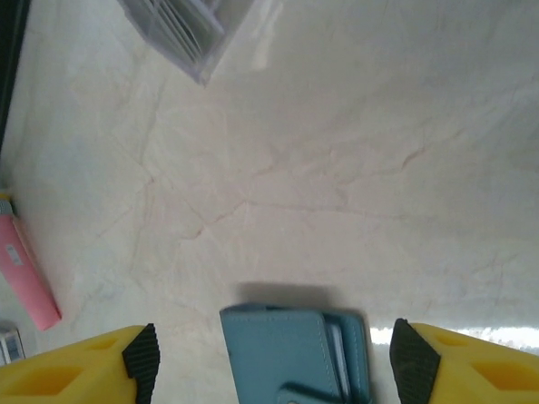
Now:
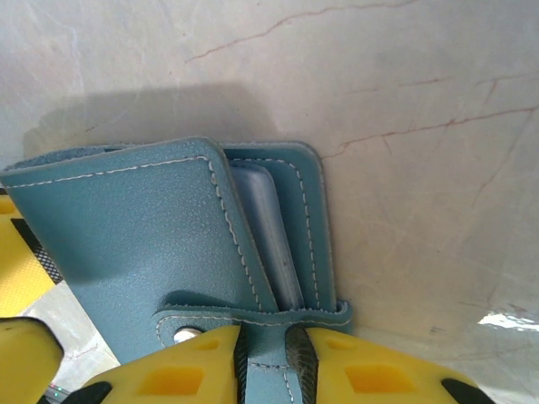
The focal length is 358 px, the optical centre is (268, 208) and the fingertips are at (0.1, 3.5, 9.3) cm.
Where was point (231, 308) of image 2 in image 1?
[317, 394]
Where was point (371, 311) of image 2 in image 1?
[385, 397]
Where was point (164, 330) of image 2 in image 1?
[282, 400]
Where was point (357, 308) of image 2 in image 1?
[379, 395]
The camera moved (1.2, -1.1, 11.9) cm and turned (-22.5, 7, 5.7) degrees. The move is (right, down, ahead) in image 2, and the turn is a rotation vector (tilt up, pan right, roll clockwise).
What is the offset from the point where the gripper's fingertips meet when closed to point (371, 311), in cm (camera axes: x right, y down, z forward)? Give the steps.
Same point in image 1: (385, 397)
Lens distortion: small
Corrected for the turn = (385, 397) rotated by (22.5, -7, -5.7) degrees = (337, 230)
Disparity in y = 230 − 311 = -81 px
Pixels from centre = 230 − 208 = 22 px
Depth = (focal length × move down − pixels from centre × move ahead) ÷ disparity = (358 × (-1.1) − 22 × 11.9) ÷ (-81) = (-393.8 − 261.8) ÷ (-81) = -655.6 ÷ (-81) = 8.1 cm
Right of the camera = (x − centre x) × depth ÷ focal length = (371 − 268) × 8.1 ÷ 358 = 2.3 cm
Down from the camera = (y − centre y) × depth ÷ focal length = (311 − 208) × 8.1 ÷ 358 = 2.3 cm
From the fingertips = (right, down, depth) − fingertips = (2.3, 2.3, 8.1) − (0.1, 3.5, 9.3) = (2.2, -1.2, -1.2) cm
Would closing now pinch that exact spot? maybe
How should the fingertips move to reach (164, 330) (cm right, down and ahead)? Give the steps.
Same point in image 1: (282, 400)
Lens distortion: small
Corrected for the turn = (282, 400) rotated by (22.5, -7, -5.7) degrees = (249, 244)
Disparity in y = 244 − 330 = -86 px
Pixels from centre = 244 − 208 = 36 px
Depth = (focal length × move down − pixels from centre × move ahead) ÷ disparity = (358 × (-1.1) − 36 × 11.9) ÷ (-86) = (-393.8 − 428.4) ÷ (-86) = -822.2 ÷ (-86) = 9.6 cm
Right of the camera = (x − centre x) × depth ÷ focal length = (164 − 268) × 9.6 ÷ 358 = -2.8 cm
Down from the camera = (y − centre y) × depth ÷ focal length = (330 − 208) × 9.6 ÷ 358 = 3.3 cm
From the fingertips = (right, down, depth) − fingertips = (-2.8, 3.3, 9.6) − (0.1, 3.5, 9.3) = (-2.9, -0.2, 0.3) cm
Would closing now pinch that exact spot? maybe
